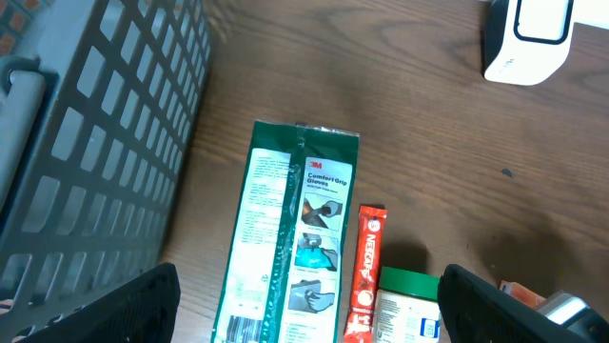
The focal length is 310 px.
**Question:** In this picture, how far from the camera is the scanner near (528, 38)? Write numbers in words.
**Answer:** thirty-nine centimetres

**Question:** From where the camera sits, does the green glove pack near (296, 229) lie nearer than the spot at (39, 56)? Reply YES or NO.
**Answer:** NO

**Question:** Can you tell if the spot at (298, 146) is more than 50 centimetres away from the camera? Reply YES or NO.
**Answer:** NO

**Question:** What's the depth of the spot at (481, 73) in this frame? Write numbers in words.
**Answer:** forty-five centimetres

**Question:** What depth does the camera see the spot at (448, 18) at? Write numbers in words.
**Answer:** forty-seven centimetres

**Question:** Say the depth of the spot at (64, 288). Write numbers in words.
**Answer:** seventeen centimetres

